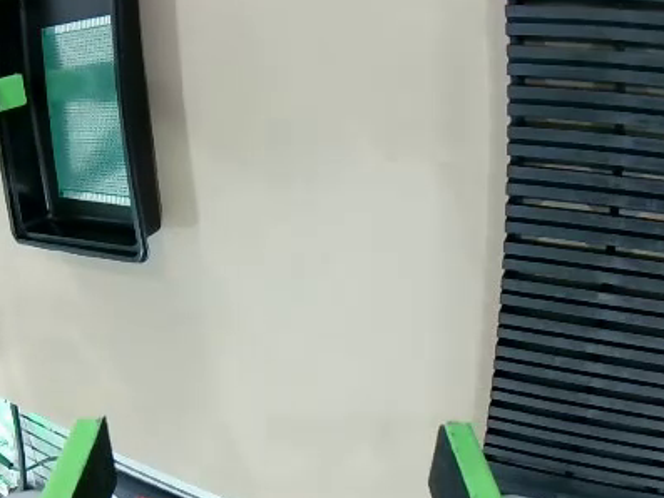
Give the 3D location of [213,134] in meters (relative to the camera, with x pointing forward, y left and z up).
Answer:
(0.318, 0.064, 0.063)

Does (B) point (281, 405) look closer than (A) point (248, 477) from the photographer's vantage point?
Yes

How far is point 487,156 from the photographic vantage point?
257 mm

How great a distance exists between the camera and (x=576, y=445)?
0.821ft

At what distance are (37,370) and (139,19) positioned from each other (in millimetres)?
328

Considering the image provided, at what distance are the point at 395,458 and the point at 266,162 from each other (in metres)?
0.18

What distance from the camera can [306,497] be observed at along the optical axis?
0.37 m

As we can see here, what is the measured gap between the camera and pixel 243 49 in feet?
0.96

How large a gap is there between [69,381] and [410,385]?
0.30 metres

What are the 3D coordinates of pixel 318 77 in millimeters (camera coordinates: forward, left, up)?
(281, 5, 83)

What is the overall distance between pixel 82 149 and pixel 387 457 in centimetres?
27.3

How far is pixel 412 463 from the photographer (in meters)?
0.32

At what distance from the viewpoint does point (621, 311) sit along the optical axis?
0.742 ft

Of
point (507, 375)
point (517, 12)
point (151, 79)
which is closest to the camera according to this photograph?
point (517, 12)

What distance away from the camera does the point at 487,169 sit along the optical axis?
0.26m

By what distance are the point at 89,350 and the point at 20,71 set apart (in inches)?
8.52

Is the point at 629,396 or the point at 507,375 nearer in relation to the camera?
the point at 629,396

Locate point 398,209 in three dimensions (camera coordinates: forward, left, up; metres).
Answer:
(0.284, -0.032, 0.019)

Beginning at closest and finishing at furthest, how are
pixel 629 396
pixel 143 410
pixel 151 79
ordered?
pixel 629 396 < pixel 151 79 < pixel 143 410

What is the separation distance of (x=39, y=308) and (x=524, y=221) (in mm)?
385

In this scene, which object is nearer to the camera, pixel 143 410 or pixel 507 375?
pixel 507 375

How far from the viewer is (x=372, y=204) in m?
0.29

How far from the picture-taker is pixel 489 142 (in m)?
0.26
